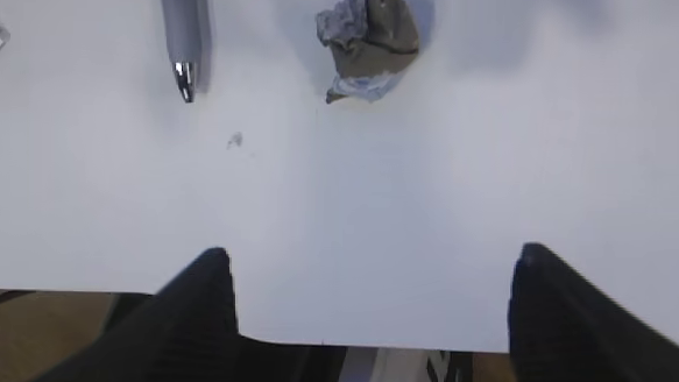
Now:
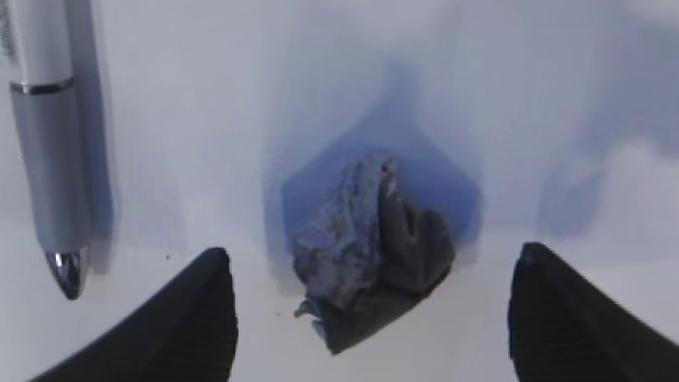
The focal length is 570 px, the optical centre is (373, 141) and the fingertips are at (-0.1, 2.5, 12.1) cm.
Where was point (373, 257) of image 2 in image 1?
[362, 25]
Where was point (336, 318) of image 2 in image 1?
[340, 51]
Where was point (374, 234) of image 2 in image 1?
[363, 14]
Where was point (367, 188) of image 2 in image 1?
out of view
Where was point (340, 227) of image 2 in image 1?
[343, 14]
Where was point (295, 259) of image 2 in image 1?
[317, 29]
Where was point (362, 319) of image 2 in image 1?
[355, 51]
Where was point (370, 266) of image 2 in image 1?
[361, 29]
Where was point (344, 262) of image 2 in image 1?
[344, 25]
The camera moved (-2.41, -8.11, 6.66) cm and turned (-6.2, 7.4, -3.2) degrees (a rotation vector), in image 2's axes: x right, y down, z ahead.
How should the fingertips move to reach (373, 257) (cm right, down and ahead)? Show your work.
Same point in image 1: (362, 25)
Lens distortion: small
Corrected for the turn = (362, 25) rotated by (6.2, -7.4, 3.2) degrees = (295, -45)
Parallax in y = -45 - 257 = -302 px
Pixels from centre = -45 - 141 = -186 px
Depth = (focal length * move down - pixels from centre * move ahead) / parallax = (570 * (-8.11) - (-186) * 6.66) / (-302) = (-4622.7 - (-1238.76)) / (-302) = -3383.94 / (-302) = 11.2 cm
Right of the camera = (x - centre x) * depth / focal length = (373 - 373) * 11.2 / 570 = 0.0 cm
Down from the camera = (y - centre y) * depth / focal length = (257 - 141) * 11.2 / 570 = 2.3 cm
Offset = (right, down, depth) - fingertips = (0.0, 2.3, 11.2) - (-0.1, 2.5, 12.1) = (0.1, -0.2, -0.9) cm
Would closing now pinch that exact spot? yes
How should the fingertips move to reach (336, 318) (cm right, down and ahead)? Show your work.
Same point in image 1: (340, 51)
Lens distortion: small
Corrected for the turn = (340, 51) rotated by (6.2, -7.4, 3.2) degrees = (271, -19)
Parallax in y = -19 - 318 = -337 px
Pixels from centre = -19 - 141 = -160 px
Depth = (focal length * move down - pixels from centre * move ahead) / parallax = (570 * (-8.11) - (-160) * 6.66) / (-337) = (-4622.7 - (-1065.6)) / (-337) = -3557.1 / (-337) = 10.6 cm
Right of the camera = (x - centre x) * depth / focal length = (336 - 373) * 10.6 / 570 = -0.7 cm
Down from the camera = (y - centre y) * depth / focal length = (318 - 141) * 10.6 / 570 = 3.3 cm
Offset = (right, down, depth) - fingertips = (-0.7, 3.3, 10.6) - (-0.1, 2.5, 12.1) = (-0.6, 0.8, -1.5) cm
Would closing now pinch that exact spot? yes
